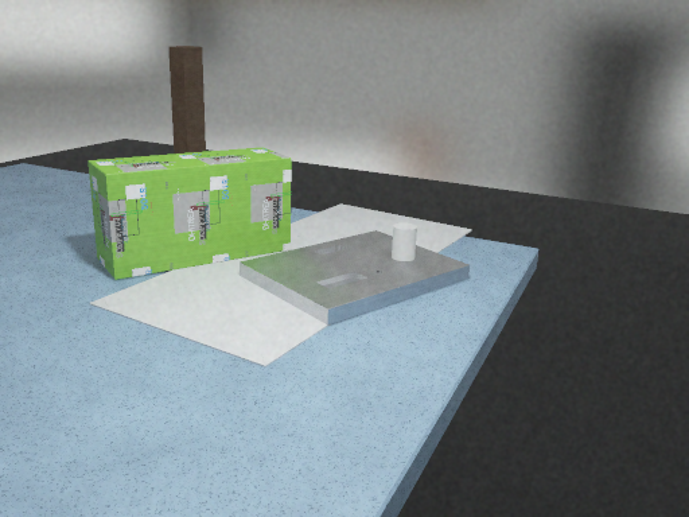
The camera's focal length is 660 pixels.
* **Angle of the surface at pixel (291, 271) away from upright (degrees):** 90°
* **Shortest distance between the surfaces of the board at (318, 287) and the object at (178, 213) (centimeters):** 3.5 cm
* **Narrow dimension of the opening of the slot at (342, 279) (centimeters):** 2.0 cm
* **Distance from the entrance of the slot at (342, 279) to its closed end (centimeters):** 0.6 cm
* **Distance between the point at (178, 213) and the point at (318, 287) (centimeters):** 17.2 cm
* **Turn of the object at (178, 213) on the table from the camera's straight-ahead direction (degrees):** 56°
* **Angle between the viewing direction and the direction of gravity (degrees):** 70°
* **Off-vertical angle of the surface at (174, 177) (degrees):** 0°
